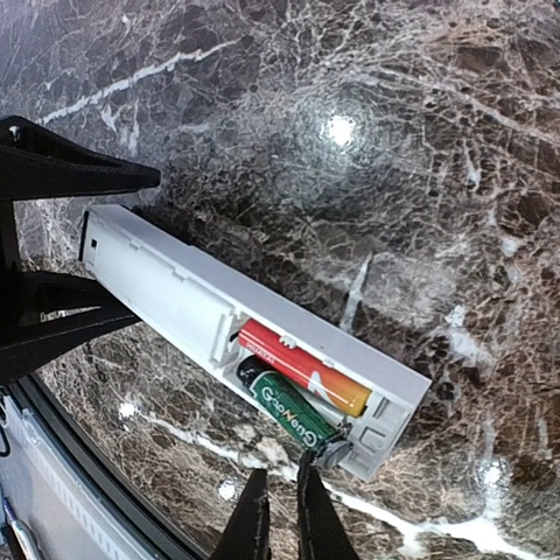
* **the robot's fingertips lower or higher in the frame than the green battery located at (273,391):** lower
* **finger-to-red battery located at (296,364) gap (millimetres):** 33
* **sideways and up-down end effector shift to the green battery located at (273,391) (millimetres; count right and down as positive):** -3, -11
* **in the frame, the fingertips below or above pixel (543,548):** above
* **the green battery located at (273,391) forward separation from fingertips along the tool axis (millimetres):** 25
